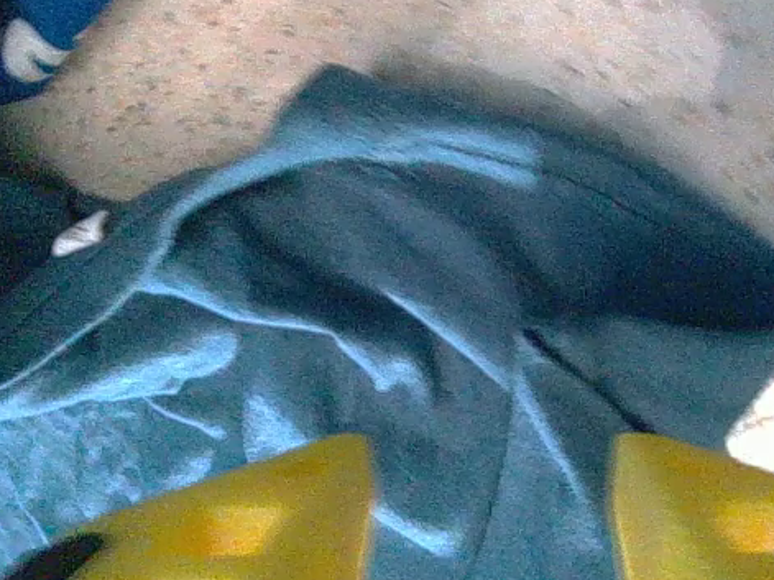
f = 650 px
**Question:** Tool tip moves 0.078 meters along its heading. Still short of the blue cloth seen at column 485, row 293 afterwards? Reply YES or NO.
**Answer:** NO.

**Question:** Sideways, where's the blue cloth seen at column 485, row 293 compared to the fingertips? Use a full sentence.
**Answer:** The side offset from the fingertips to the blue cloth seen at column 485, row 293 works out to 0.001 meters left.

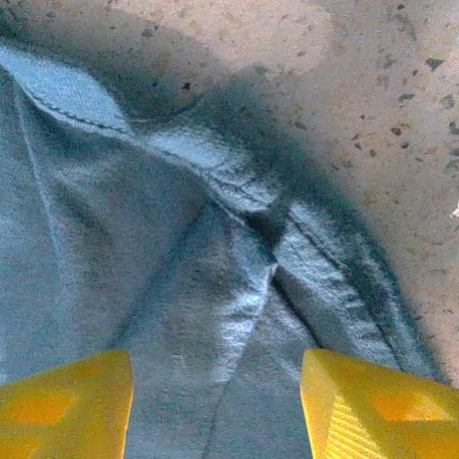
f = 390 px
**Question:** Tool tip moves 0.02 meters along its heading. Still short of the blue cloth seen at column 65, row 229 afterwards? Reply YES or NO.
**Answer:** YES.

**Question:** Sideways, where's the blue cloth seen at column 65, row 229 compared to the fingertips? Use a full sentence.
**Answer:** The side offset from the fingertips to the blue cloth seen at column 65, row 229 works out to 0.044 meters left.

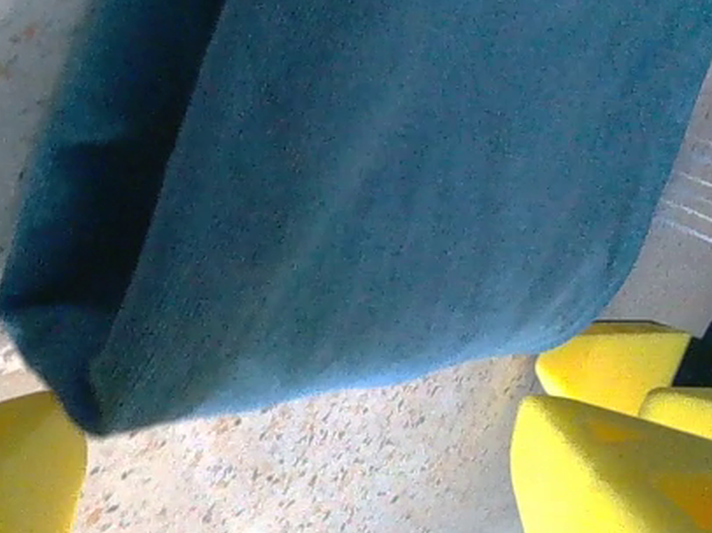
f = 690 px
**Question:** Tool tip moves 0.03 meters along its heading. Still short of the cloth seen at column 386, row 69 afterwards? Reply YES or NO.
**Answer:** YES.

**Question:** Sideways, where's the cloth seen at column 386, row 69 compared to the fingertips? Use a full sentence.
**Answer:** The side offset from the fingertips to the cloth seen at column 386, row 69 works out to 0.014 meters right.

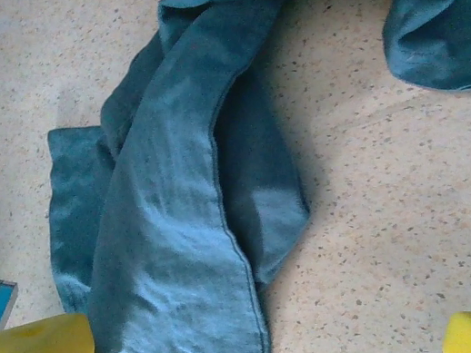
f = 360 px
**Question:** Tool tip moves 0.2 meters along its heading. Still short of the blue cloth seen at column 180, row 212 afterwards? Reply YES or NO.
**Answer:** NO.

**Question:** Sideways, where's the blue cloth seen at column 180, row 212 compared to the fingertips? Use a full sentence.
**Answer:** The side offset from the fingertips to the blue cloth seen at column 180, row 212 works out to 0.052 meters left.

